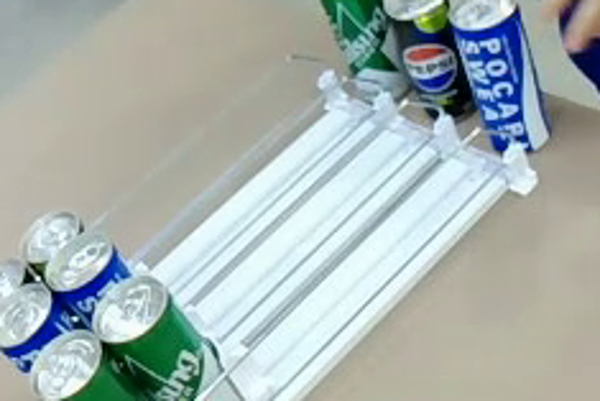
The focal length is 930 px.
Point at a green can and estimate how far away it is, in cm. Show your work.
Location: (149, 338)
Opposite edges: (139, 387), (202, 338)
Size in the image = √((202 − 139)² + (387 − 338)²) = 80 px
True size ≈ 5.0 cm
Distance = focal length × true size / size in the image = 930 × 5.0 / 80 = 58.1 cm
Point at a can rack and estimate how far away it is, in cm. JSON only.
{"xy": [348, 200], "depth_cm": 76.0}
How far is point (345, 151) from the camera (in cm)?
80.0
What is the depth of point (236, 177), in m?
0.838
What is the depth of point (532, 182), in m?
0.704
